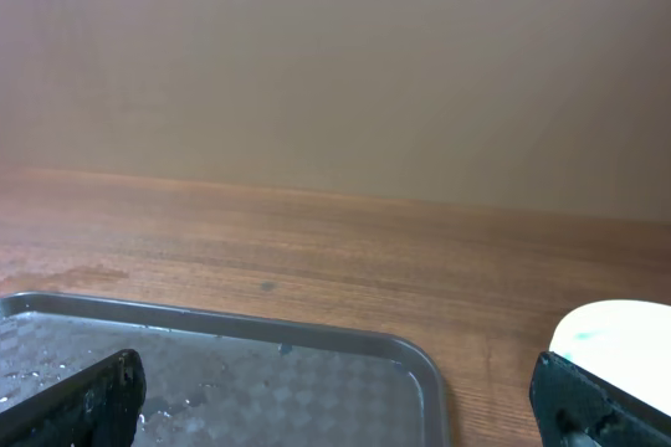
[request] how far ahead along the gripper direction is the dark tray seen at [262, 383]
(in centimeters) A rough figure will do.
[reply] 15
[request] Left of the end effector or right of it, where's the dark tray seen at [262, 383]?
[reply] left
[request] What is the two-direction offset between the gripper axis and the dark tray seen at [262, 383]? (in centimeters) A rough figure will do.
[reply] left: 6 and down: 17
